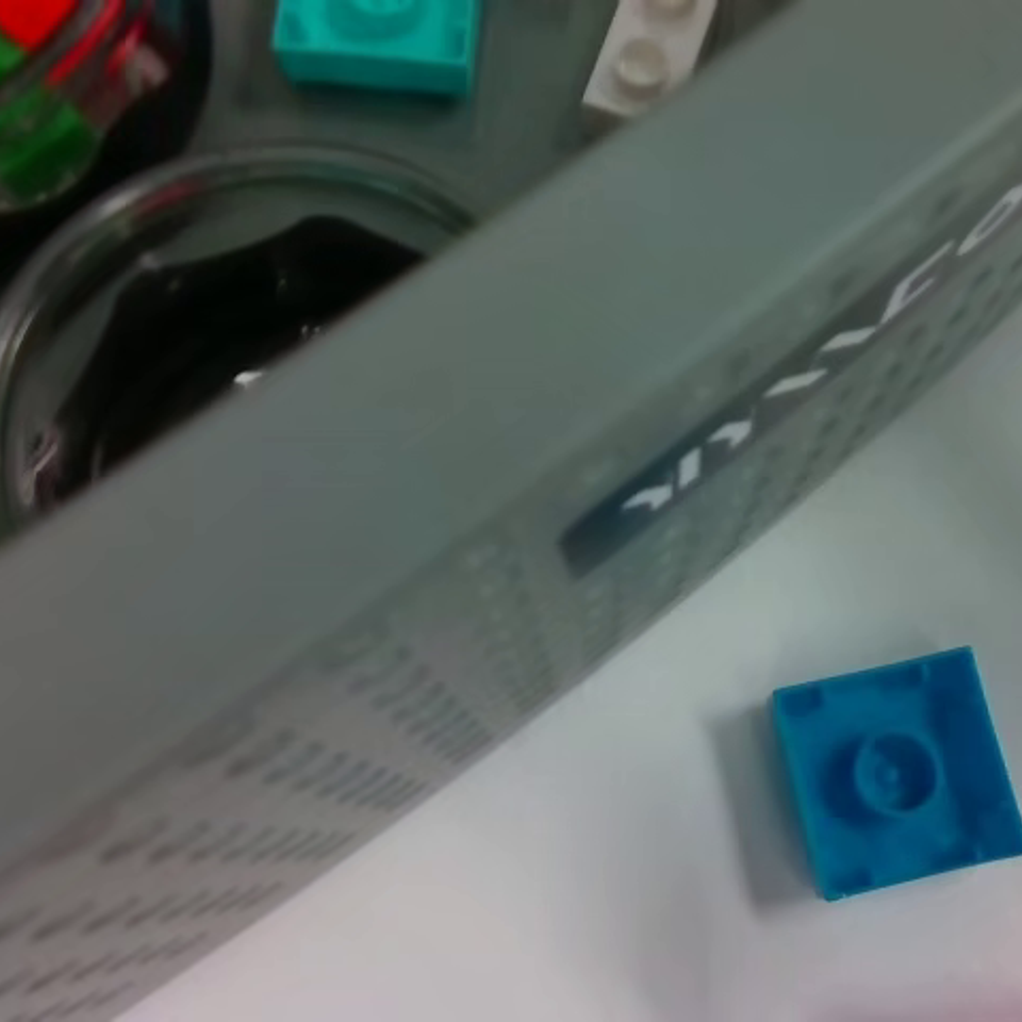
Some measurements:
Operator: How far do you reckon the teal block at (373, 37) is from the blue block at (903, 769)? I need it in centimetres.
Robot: ~14.5 centimetres.
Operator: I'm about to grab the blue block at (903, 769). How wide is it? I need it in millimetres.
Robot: ~32 millimetres.
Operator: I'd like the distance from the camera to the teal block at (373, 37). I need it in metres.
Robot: ~0.215 metres.
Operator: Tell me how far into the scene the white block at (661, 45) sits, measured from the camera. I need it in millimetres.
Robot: ~215 millimetres.
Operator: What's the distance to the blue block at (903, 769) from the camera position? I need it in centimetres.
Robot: ~19.5 centimetres.
